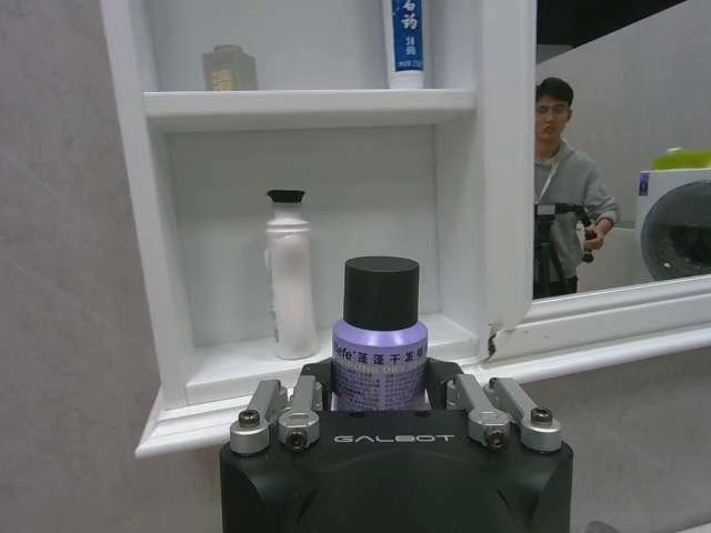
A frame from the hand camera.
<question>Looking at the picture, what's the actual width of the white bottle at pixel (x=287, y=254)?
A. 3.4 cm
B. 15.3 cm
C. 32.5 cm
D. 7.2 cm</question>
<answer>A</answer>
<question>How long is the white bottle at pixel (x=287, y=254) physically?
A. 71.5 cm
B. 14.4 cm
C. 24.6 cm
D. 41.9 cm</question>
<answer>B</answer>
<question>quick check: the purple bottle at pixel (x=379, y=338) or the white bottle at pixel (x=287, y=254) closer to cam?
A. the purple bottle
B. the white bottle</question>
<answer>A</answer>
